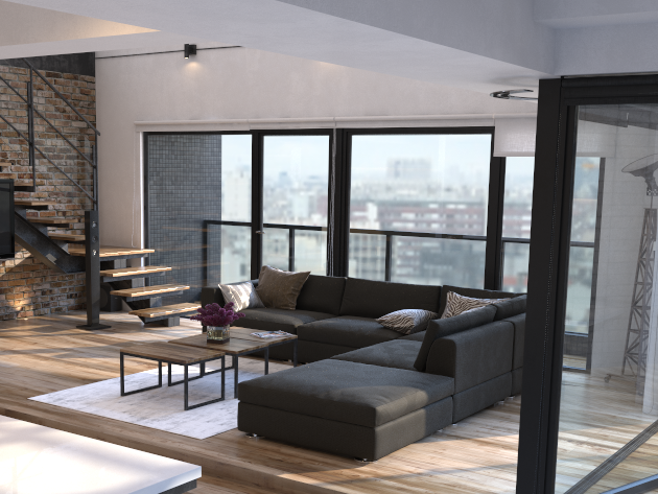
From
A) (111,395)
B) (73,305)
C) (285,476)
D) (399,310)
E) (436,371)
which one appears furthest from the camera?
(73,305)

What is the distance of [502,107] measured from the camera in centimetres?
802

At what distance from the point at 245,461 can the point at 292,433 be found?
376 millimetres

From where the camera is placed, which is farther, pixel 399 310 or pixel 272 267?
pixel 272 267

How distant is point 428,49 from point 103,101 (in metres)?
8.06

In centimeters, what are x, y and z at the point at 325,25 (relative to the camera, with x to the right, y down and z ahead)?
(-1, -64, 273)

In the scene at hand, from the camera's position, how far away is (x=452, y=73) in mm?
3964

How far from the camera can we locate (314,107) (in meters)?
9.08

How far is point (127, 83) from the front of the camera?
10437mm

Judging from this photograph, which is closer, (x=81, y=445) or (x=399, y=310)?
(x=81, y=445)

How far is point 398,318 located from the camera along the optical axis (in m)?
7.53

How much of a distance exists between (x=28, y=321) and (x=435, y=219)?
449 cm

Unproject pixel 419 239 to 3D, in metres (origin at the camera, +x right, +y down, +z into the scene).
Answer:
(0.83, -0.06, 8.62)

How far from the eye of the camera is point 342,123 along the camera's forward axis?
8908 millimetres

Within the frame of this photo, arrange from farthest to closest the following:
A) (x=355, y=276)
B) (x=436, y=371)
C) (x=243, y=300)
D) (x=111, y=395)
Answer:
(x=355, y=276), (x=243, y=300), (x=111, y=395), (x=436, y=371)

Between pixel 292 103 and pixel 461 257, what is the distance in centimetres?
230

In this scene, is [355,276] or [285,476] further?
[355,276]

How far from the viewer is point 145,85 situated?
10.3 metres

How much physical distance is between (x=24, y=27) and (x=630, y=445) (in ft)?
11.3

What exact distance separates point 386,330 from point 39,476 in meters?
4.95

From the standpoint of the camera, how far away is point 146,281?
10.5 m

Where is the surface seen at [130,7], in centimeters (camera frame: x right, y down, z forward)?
(-52, -63, 248)

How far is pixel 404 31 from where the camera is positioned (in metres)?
2.89
